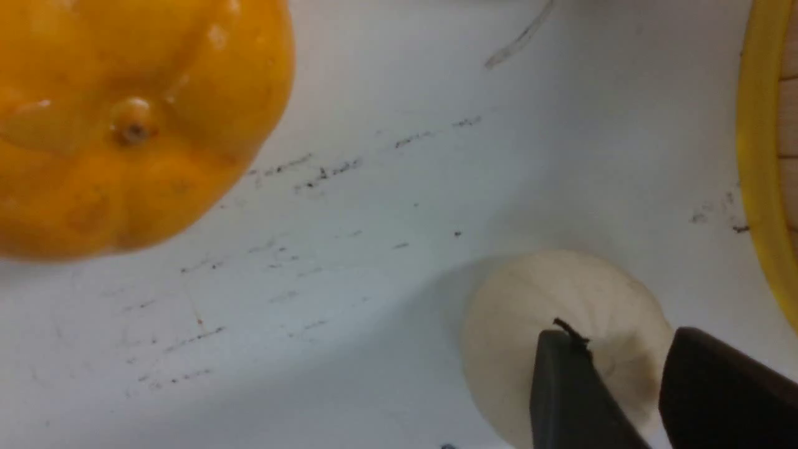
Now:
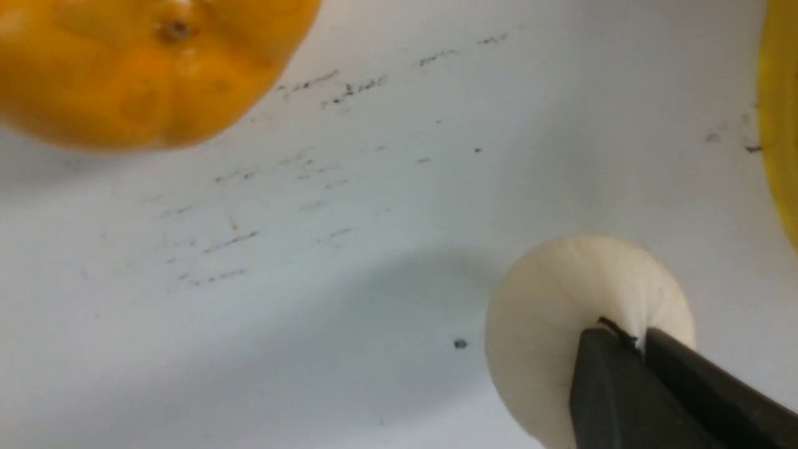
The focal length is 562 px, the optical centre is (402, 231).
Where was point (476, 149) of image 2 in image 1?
[454, 233]
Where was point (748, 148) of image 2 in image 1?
[735, 228]
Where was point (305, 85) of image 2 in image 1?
[278, 169]
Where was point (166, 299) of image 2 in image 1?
[125, 401]
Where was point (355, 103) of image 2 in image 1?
[329, 187]
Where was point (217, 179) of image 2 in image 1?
[182, 271]
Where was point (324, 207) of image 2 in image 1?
[297, 297]
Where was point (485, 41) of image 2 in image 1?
[462, 124]
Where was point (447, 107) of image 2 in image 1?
[425, 191]
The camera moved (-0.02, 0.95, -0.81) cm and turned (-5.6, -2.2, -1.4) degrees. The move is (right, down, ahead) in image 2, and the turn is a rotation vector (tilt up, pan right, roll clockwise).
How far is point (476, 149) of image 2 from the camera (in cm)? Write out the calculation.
Match in image 1: (454, 233)
Lens distortion: small
With the camera's turn undone = (454, 233) rotated by (5.6, 2.2, 1.4) degrees = (477, 179)
Disparity in y = 179 − 149 = 30 px
Pixels from centre = 179 − 231 = -52 px
Depth = (focal length × move down − pixels from centre × move ahead) / disparity = (562 × 0.95 − (-52) × (-0.81)) / 30 = (533.9 − 42.12) / 30 = 491.78 / 30 = 16.4 cm
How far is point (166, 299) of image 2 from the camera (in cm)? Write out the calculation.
Match in image 1: (125, 401)
Lens distortion: small
With the camera's turn undone = (125, 401) rotated by (5.6, 2.2, 1.4) degrees = (154, 334)
Disparity in y = 334 − 299 = 35 px
Pixels from centre = 334 − 231 = 103 px
Depth = (focal length × move down − pixels from centre × move ahead) / disparity = (562 × 0.95 − 103 × (-0.81)) / 35 = (533.9 − (-83.43)) / 35 = 617.33 / 35 = 17.6 cm
